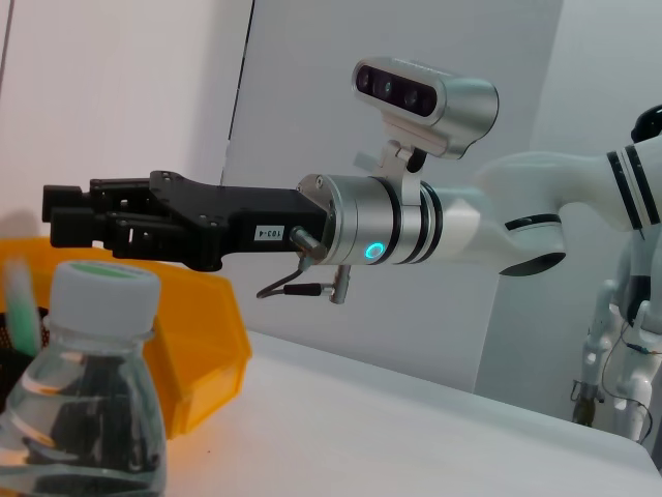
Depth check: which is nearer the camera, the trash can seen at (198, 353) or the bottle seen at (84, 398)?

bottle

Which one is closer to the lens, pixel (273, 177) or pixel (636, 370), in this image?

pixel (273, 177)

what's the real distance the trash can seen at (198, 353) to the bottle seen at (84, 398)
[cm]

36.6

Out of pixel (333, 364) and pixel (34, 444), which one is the farther away?

pixel (333, 364)

I'd like the distance from the camera to pixel (497, 48). [cm]

81.5

i need the depth for pixel (149, 418)
[cm]

20.4

How far away does pixel (191, 68) sit from the point where this was shot? [cm]

77.3

